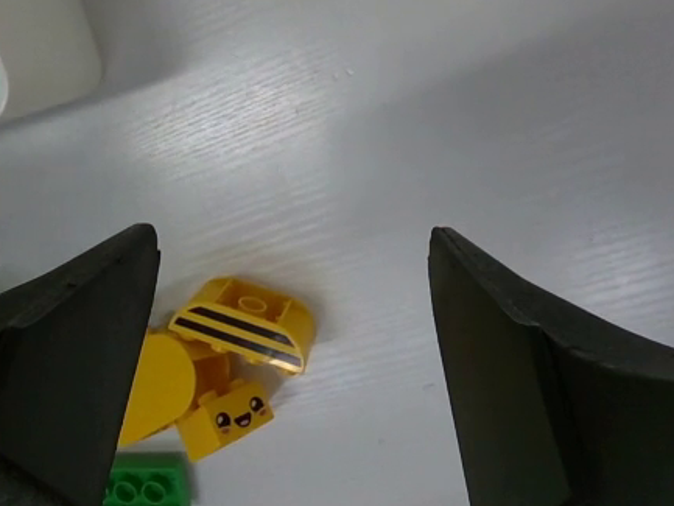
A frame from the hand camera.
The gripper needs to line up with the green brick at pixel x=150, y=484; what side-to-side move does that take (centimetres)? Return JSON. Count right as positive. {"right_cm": -8.0}
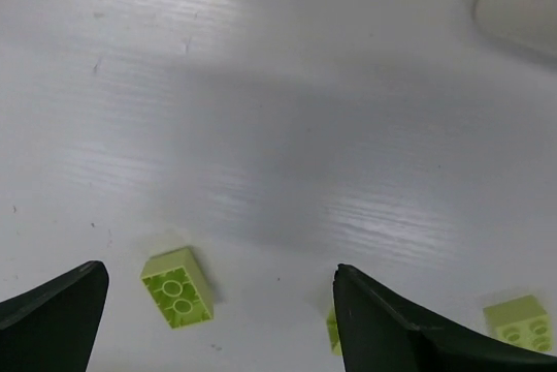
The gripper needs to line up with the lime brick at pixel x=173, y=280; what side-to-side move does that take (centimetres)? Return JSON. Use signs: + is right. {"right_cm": -3.0}
